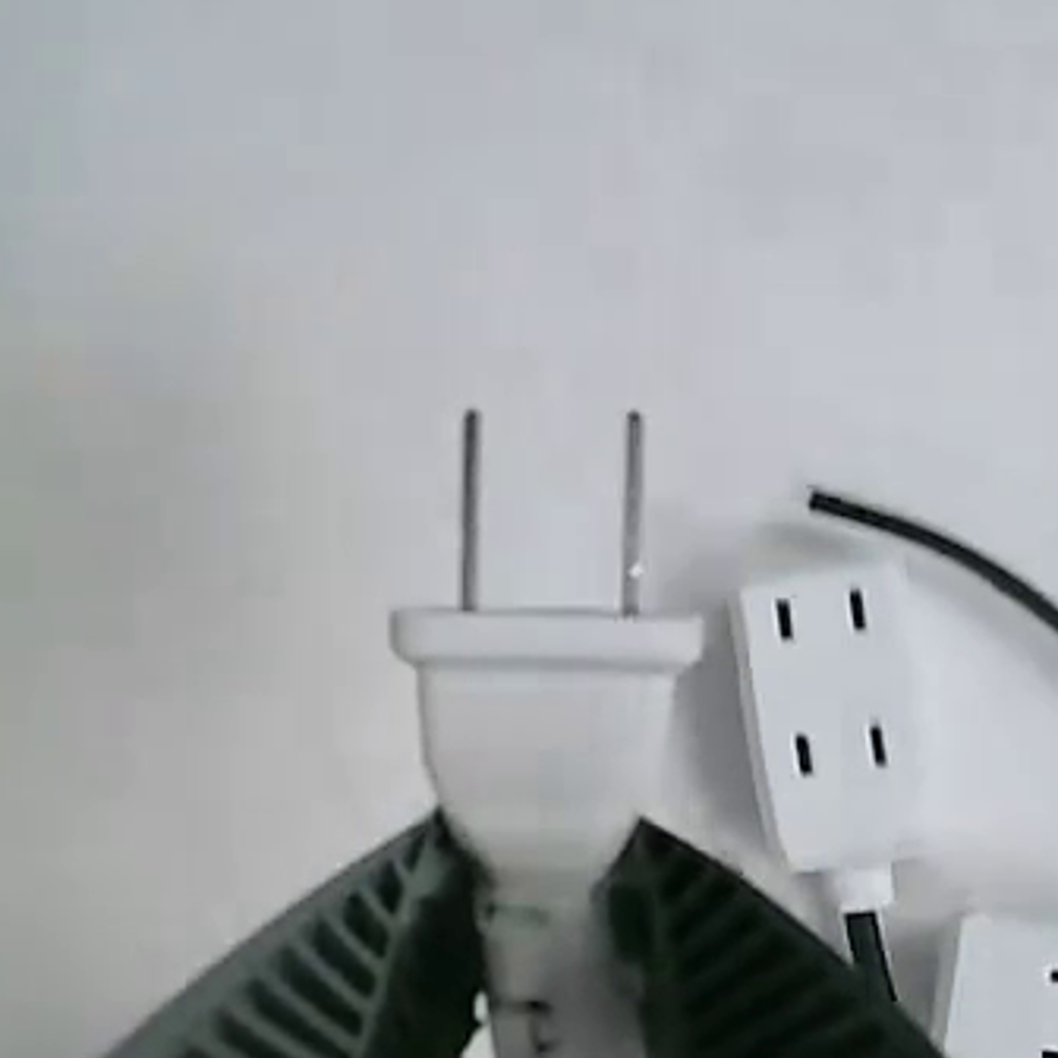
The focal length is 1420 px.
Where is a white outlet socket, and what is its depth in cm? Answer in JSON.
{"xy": [826, 697], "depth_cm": 24.7}
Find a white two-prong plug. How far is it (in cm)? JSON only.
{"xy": [540, 691], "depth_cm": 12.0}
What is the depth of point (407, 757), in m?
0.267
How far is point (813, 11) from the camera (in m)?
0.269
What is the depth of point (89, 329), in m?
0.281
